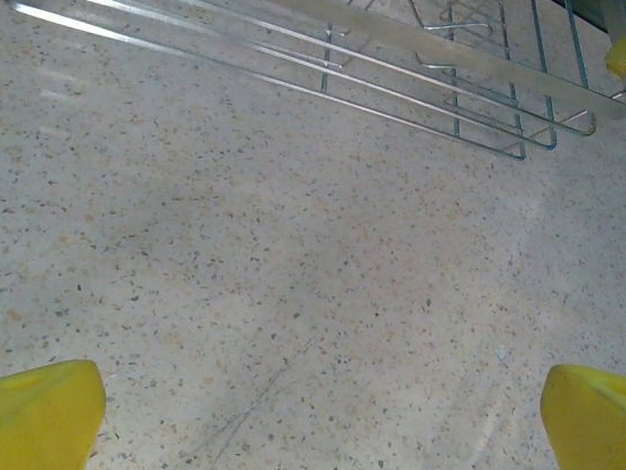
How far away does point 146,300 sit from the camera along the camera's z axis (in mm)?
243

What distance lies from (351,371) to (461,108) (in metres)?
0.244

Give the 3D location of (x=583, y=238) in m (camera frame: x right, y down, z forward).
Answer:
(0.231, 0.003, 0.376)

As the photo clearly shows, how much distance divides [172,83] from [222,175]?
7.3 centimetres

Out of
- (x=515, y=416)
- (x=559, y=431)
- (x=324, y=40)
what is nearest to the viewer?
(x=559, y=431)

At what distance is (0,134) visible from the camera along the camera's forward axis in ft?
0.807

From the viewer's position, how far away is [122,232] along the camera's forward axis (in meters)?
0.251

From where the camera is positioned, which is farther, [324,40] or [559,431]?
[324,40]

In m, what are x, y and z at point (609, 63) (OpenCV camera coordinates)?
(0.193, -0.112, 0.283)

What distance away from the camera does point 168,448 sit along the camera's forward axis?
0.732ft

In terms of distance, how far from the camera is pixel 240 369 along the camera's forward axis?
0.248m

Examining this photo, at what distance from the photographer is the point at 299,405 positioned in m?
0.252

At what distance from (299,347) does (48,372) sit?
18.8 centimetres

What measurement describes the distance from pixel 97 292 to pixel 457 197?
0.848ft

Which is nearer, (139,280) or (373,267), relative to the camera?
(139,280)

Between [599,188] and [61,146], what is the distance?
0.440 meters

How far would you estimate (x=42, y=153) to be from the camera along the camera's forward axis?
0.250 meters

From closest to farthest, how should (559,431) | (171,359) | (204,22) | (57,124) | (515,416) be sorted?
(559,431) → (171,359) → (57,124) → (515,416) → (204,22)

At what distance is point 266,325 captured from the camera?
0.261 metres

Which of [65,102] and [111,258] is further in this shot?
[65,102]

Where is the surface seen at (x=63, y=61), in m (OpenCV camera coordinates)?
(-0.156, -0.109, 0.273)

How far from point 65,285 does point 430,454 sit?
229 mm

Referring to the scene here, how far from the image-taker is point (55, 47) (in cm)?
27.4
